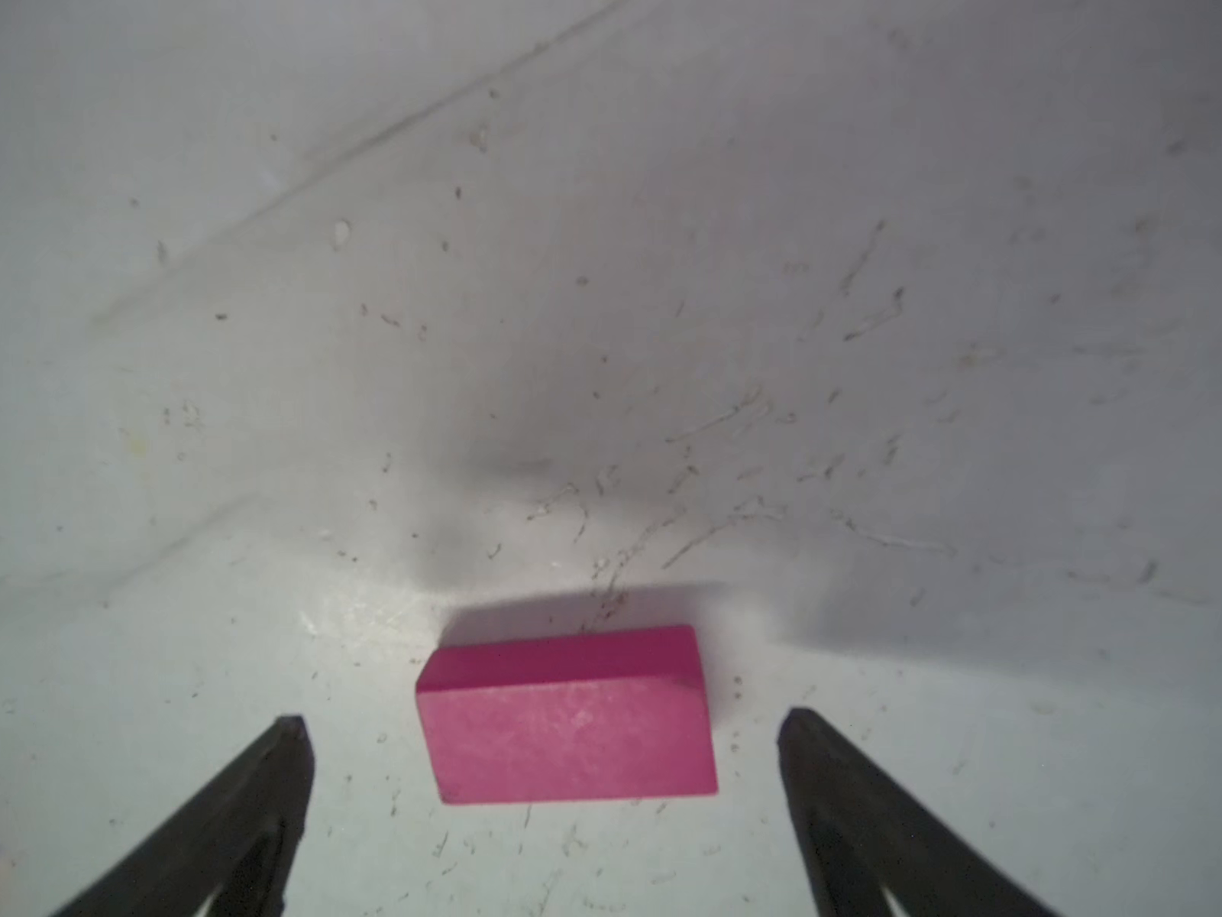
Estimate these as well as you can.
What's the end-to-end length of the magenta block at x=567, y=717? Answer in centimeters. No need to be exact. 6
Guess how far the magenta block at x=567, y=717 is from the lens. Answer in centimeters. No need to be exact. 11
